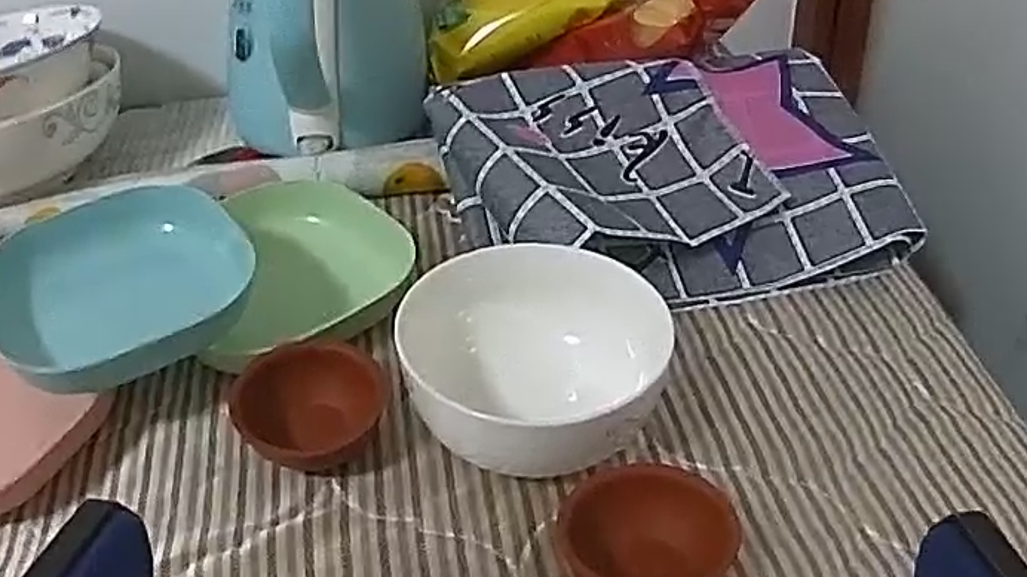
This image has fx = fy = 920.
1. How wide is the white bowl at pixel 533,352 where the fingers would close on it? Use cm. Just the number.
11.8
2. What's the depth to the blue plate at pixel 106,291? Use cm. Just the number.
45.1
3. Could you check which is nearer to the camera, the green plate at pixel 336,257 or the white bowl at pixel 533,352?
white bowl
